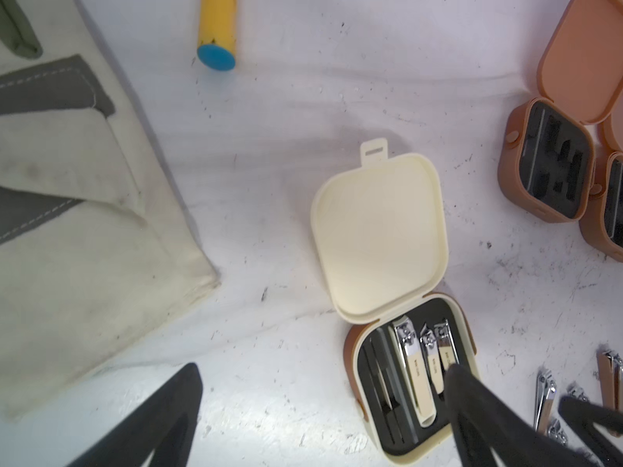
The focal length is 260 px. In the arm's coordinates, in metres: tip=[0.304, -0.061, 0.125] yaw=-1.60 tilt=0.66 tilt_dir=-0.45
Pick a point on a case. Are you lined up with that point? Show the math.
Case: pixel (377, 211)
Going straight down, the gripper lands at: (283, 319)
Gap right in the image ≈ 0.065 m
Gap up in the image ≈ 0.076 m
Image right, in the arm's axes = (cos(yaw), sin(yaw)) = (cos(-1.60), sin(-1.60)) = (-0.029, -1.000)
Image up, in the arm's axes = (-sin(yaw), cos(yaw)) = (1.000, -0.029)
Move = gap right × image right + gap up × image up = 0.065 × (-0.029, -1.000) + 0.076 × (1.000, -0.029) = (0.074, -0.067) m
Goal = tip + move = (0.304, -0.061) + (0.074, -0.067) = (0.378, -0.128) m
Length of the move = √(0.074² + (-0.067)²) = 0.100 m
Lined up (within 0.02 m)? 0.100 ≥ 0.02, so no
